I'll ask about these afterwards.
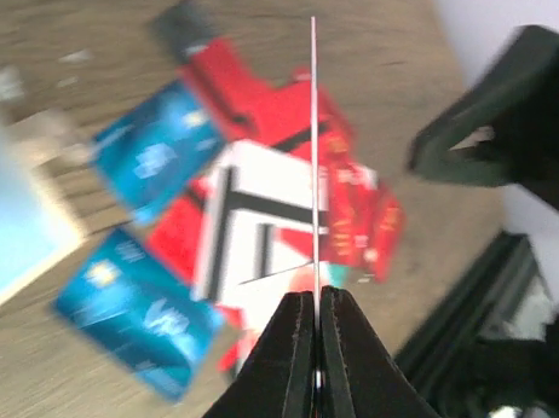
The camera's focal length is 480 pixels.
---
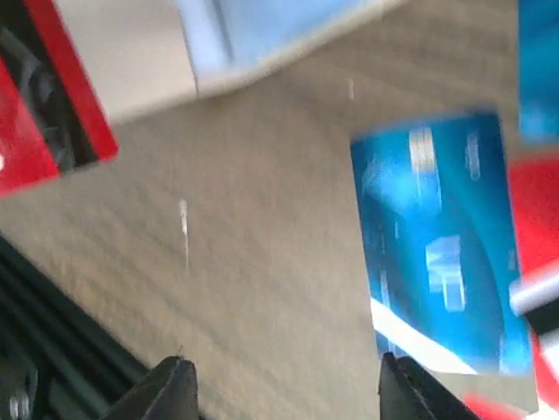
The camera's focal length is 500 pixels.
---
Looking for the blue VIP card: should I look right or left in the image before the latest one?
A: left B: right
A
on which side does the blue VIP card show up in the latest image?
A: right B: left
A
